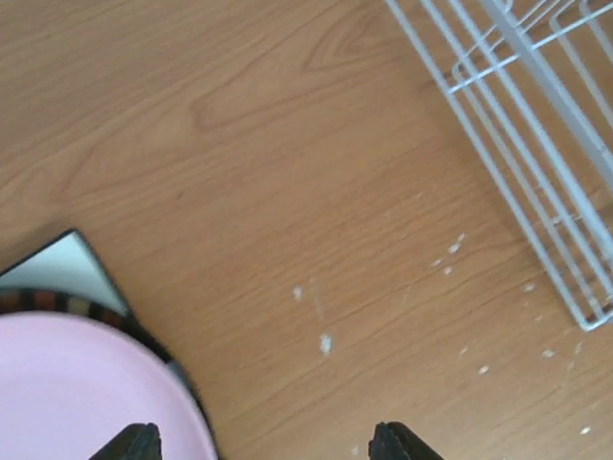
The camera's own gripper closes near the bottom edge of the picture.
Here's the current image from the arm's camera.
how far is the rack at pixel (551, 44) off the gripper centerline, left or right? Tell me briefly. Answer: It's 22.3 cm right.
In this wrist-cam shot, is the pink plate at pixel (4, 406) on the left or the right side of the fingers? Tell me briefly. Answer: My answer: left.
The rack at pixel (551, 44) — how far ahead of the fingertips along the approach axis? Tell me briefly. Answer: I'd say 36.6 cm.
